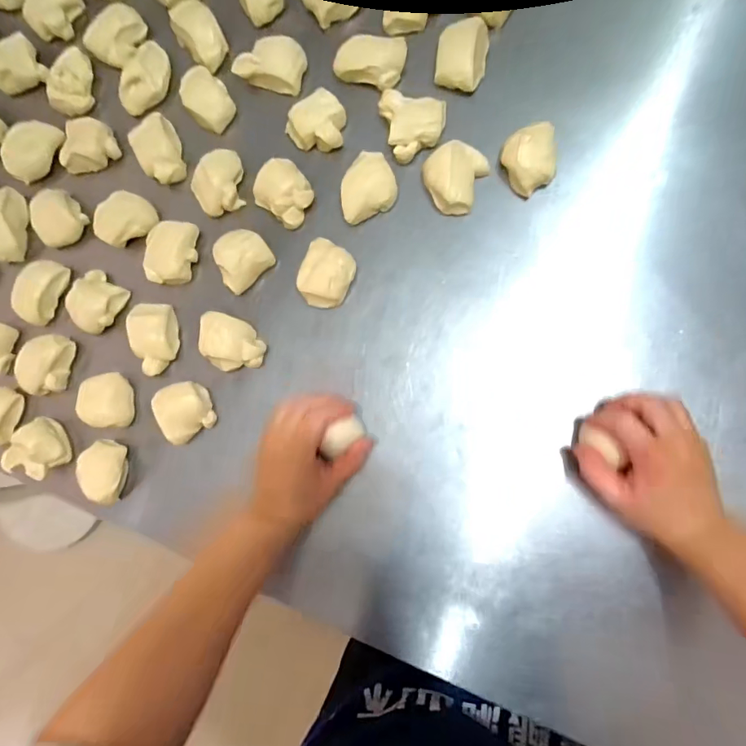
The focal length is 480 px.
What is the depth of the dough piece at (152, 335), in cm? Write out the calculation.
Endpoints: (152, 303), (152, 376)
Physical size ~ 8.0 cm
Size in pixels = 376 - 303 = 73 px
Depth = focal length * physical size / size in pixels = 480 * 8.0 / 73 = 52.6 cm
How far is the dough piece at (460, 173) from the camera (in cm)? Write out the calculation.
Endpoints: (472, 146), (439, 211)
Physical size ~ 7.5 cm
Size in pixels = sqrt((472 - 439)**2 + (211 - 146)**2) = 73 px
Depth = focal length * physical size / size in pixels = 480 * 7.5 / 73 = 49.3 cm
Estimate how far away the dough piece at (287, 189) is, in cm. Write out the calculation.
Endpoints: (259, 170), (308, 208)
Physical size ~ 6.8 cm
Size in pixels = sqrt((308 - 259)**2 + (208 - 170)**2) = 62 px
Depth = focal length * physical size / size in pixels = 480 * 6.8 / 62 = 52.6 cm
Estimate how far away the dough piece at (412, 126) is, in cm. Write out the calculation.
Endpoints: (399, 91), (399, 164)
Physical size ~ 7.7 cm
Size in pixels = 164 - 91 = 73 px
Depth = focal length * physical size / size in pixels = 480 * 7.7 / 73 = 50.6 cm
